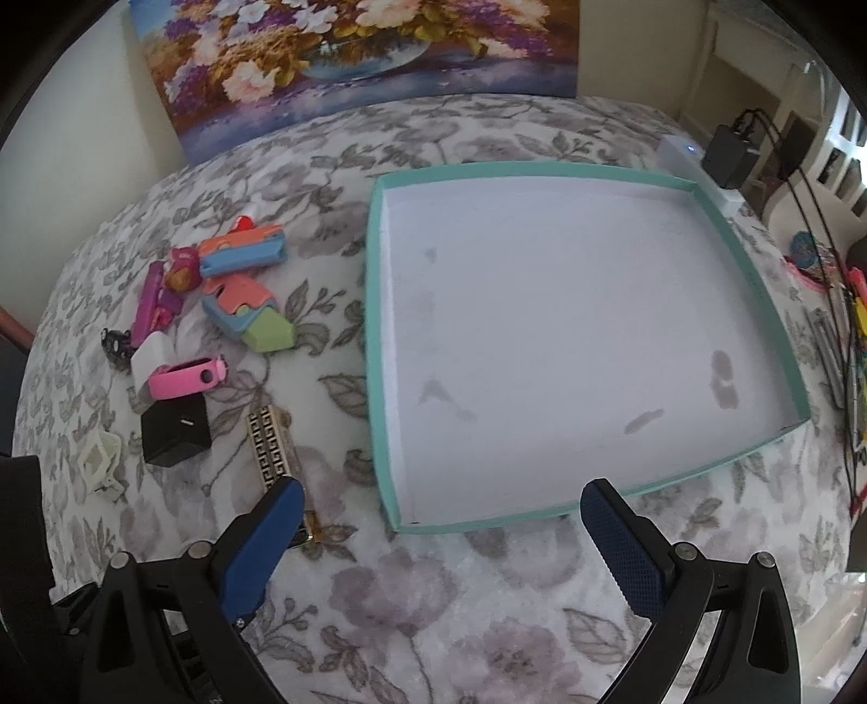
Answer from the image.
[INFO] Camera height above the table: 17.0 centimeters
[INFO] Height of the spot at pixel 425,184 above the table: 1.9 centimeters
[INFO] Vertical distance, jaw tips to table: 3.7 centimeters
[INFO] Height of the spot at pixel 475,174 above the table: 2.2 centimeters
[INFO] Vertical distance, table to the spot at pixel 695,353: 0.0 centimeters
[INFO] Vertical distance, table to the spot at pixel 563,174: 2.0 centimeters
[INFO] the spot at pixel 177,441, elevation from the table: 2.7 centimeters
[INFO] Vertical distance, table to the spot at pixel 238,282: 1.9 centimeters
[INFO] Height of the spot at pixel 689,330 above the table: 0.0 centimeters
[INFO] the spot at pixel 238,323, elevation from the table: 1.7 centimeters
